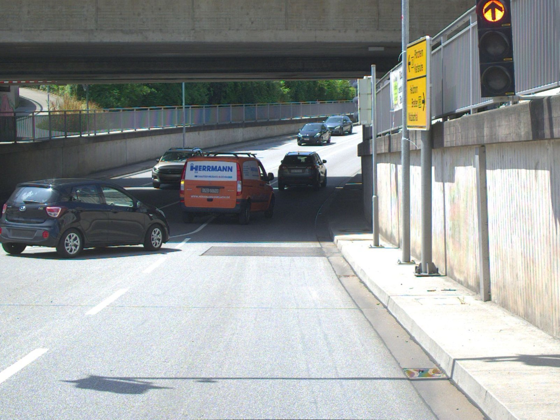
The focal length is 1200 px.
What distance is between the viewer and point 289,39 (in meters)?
32.0

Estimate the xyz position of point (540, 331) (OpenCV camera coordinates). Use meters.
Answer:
(2.45, 1.13, 11.27)

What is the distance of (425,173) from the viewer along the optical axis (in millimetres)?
20193

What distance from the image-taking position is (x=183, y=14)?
31.5 meters

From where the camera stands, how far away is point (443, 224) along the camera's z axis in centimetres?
1834

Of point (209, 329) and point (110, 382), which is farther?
point (209, 329)

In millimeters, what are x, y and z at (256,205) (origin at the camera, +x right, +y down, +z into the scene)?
(-650, -134, 33525)

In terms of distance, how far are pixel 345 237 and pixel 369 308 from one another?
12.4 meters

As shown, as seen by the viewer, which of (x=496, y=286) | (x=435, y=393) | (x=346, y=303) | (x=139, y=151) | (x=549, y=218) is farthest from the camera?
(x=139, y=151)

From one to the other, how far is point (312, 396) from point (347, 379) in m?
0.65

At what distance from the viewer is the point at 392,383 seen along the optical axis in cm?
924

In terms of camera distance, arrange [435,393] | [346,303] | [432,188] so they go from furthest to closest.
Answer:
[432,188]
[346,303]
[435,393]

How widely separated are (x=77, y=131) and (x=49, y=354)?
46.8 m

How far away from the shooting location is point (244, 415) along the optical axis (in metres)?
7.98

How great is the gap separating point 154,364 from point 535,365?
10.3 feet

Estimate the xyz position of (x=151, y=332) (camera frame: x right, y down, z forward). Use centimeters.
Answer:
(-131, 125, 1227)

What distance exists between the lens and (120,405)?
8.27 metres

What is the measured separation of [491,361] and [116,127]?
54.1 metres

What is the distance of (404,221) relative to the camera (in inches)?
931

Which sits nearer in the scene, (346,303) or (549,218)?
(549,218)

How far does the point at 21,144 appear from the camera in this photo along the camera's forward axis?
4848cm

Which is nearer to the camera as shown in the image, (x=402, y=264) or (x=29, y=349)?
(x=29, y=349)

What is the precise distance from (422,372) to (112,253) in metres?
14.3
